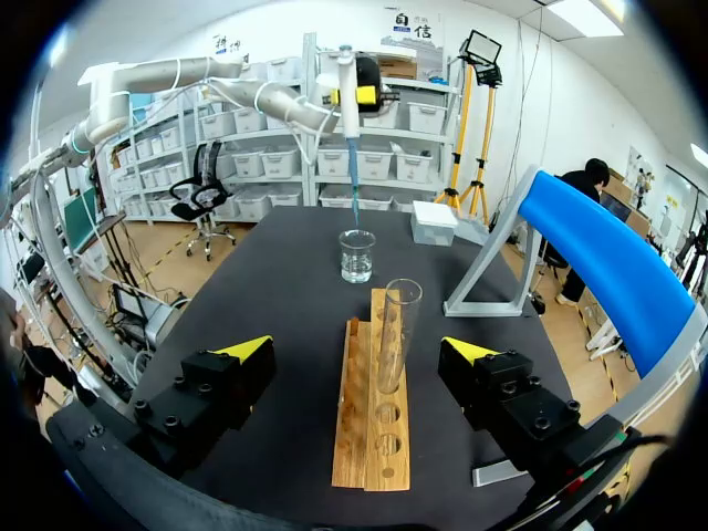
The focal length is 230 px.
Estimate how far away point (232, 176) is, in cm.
191.4
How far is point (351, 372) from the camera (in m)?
0.27
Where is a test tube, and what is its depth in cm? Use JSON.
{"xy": [404, 293], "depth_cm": 13.3}
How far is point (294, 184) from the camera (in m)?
2.19
